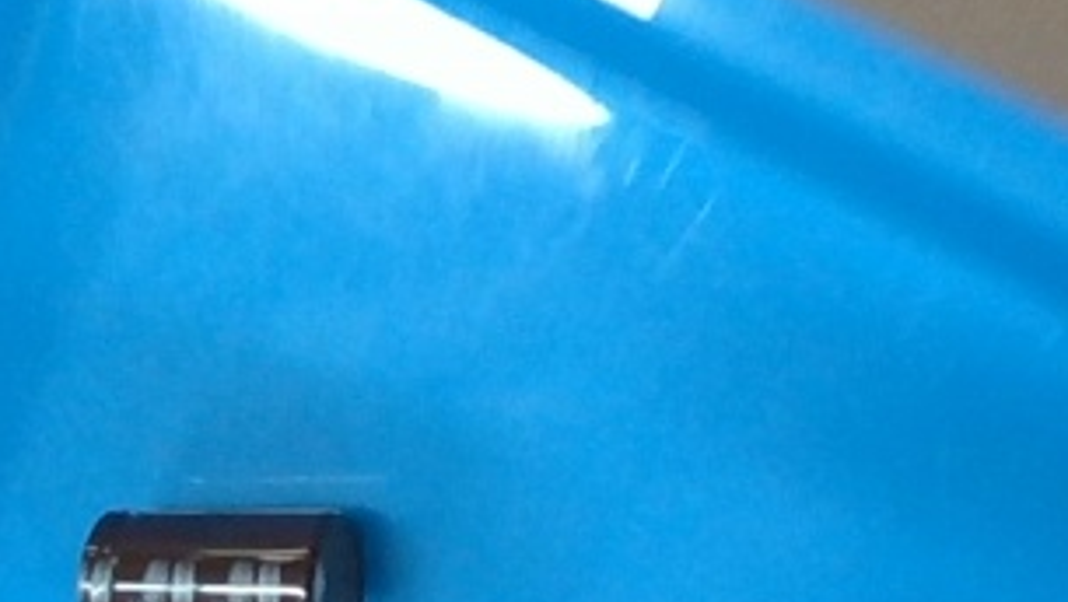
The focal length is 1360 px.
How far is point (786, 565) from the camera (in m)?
0.253
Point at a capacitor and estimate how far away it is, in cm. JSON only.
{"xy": [222, 596], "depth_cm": 23.8}
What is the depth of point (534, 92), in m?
0.241
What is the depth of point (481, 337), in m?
0.253
